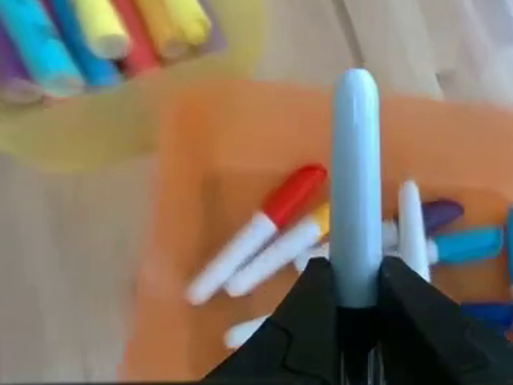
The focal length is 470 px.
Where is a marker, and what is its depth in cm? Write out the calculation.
Position in the image: (287, 199)
Edges: (191, 302), (318, 165)
Size in the image = sqrt((318 - 191)^2 + (302 - 165)^2) = 187 px
True size ≈ 8.9 cm
Distance = focal length * true size / size in the image = 470 * 8.9 / 187 = 22.4 cm
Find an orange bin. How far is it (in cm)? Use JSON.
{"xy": [487, 157], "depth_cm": 22.9}
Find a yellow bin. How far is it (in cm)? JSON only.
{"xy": [76, 133], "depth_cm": 20.0}
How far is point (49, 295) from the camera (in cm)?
21.0
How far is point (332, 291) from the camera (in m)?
0.088
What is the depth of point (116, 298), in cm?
21.4
